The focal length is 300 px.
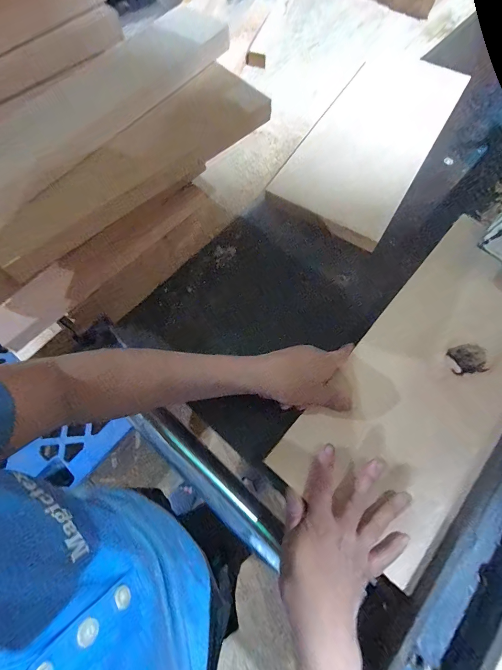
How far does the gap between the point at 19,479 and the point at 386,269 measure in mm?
451

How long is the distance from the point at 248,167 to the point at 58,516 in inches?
20.60

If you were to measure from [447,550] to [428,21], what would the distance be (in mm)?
974

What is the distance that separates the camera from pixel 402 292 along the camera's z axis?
1.274ft

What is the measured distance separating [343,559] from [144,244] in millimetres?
435

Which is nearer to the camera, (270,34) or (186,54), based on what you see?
(186,54)

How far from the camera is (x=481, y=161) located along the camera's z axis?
503 millimetres

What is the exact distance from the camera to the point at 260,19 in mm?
628

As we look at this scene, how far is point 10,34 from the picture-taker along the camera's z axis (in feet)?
0.97

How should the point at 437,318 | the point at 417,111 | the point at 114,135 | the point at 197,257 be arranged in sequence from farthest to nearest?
1. the point at 417,111
2. the point at 197,257
3. the point at 437,318
4. the point at 114,135

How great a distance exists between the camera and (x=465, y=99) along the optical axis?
0.55 metres

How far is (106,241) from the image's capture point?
40.4cm

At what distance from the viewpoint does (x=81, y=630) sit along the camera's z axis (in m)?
0.16

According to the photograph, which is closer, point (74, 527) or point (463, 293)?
point (74, 527)

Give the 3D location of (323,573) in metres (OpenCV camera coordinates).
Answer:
(0.061, 0.199, 0.254)

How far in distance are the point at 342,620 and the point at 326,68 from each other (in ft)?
2.77

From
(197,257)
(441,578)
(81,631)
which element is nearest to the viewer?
(81,631)

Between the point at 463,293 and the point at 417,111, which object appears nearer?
the point at 463,293

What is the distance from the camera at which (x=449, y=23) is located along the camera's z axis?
2.170ft

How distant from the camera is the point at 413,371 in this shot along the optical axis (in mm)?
352

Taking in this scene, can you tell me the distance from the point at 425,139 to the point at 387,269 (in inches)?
11.01

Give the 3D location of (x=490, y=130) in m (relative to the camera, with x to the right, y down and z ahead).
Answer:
(0.413, -0.352, 0.526)

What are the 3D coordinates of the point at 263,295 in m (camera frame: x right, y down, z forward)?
(0.017, -0.053, 0.418)
